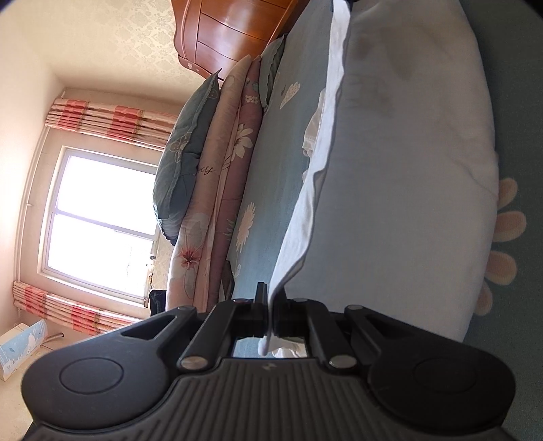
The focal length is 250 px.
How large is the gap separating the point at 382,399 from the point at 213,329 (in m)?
0.056

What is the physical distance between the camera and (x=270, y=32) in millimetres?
915

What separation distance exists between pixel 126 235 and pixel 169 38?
74.28 inches

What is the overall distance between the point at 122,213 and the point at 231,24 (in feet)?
6.766

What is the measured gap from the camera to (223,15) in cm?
87.3

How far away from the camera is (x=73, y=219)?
2093 mm

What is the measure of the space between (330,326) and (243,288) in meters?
0.534

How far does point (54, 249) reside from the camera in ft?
6.642

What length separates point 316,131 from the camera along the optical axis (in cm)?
37.6

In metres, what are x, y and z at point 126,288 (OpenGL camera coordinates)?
(-1.484, -0.622, -2.303)

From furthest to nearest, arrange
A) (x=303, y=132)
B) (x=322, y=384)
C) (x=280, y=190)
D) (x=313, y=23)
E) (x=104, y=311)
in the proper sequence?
(x=104, y=311)
(x=313, y=23)
(x=280, y=190)
(x=303, y=132)
(x=322, y=384)

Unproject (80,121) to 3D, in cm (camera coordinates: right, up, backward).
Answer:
(-190.8, 109.2, -186.6)

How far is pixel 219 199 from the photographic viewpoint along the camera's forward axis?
2.945ft

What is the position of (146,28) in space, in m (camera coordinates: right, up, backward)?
(-0.791, 1.303, -1.107)

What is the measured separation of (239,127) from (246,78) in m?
0.243

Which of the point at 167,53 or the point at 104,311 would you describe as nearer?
the point at 167,53

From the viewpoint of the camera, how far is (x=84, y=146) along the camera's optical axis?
200.4cm

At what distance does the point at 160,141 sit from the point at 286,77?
71.89 inches

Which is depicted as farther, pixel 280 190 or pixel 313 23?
pixel 313 23

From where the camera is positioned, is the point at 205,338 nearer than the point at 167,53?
Yes

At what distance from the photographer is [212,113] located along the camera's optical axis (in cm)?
92.8

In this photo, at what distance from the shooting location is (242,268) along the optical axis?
64.1cm

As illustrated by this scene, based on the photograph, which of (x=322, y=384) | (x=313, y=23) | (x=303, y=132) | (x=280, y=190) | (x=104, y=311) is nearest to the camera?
(x=322, y=384)
